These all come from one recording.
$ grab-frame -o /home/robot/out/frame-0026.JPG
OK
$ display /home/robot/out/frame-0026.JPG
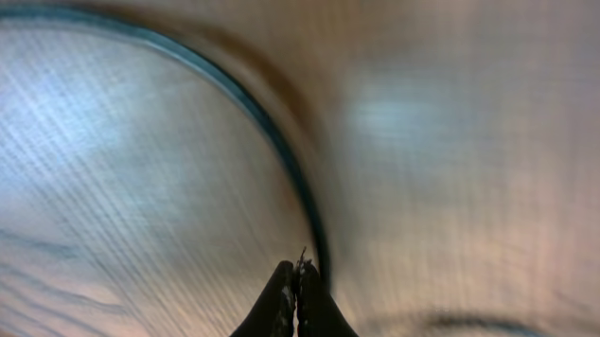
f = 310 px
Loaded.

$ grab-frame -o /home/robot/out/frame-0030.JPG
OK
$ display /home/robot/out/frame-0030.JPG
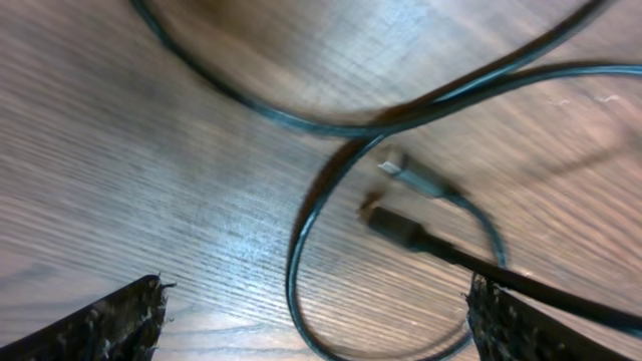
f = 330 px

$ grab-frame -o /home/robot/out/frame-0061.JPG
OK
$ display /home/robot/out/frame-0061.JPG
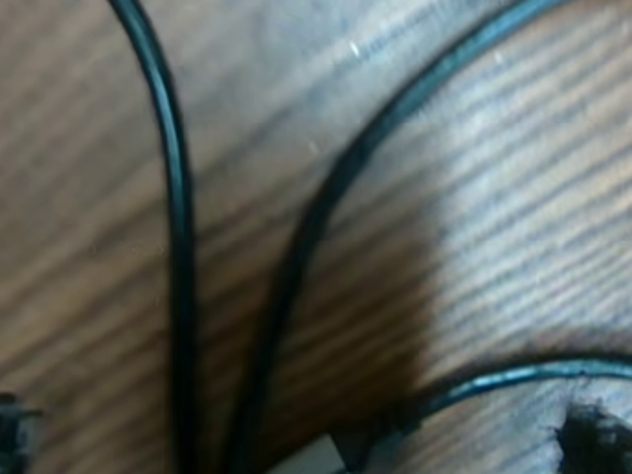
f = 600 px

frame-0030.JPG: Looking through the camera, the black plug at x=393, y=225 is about 137 millimetres away.
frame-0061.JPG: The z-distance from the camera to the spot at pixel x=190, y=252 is 114 millimetres.
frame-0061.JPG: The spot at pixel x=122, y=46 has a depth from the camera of 112 millimetres.
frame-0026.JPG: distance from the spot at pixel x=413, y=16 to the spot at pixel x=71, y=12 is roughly 87 millimetres
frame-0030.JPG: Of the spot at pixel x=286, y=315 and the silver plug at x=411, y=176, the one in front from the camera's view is the silver plug at x=411, y=176.
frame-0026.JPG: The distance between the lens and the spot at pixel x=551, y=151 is 100 millimetres.
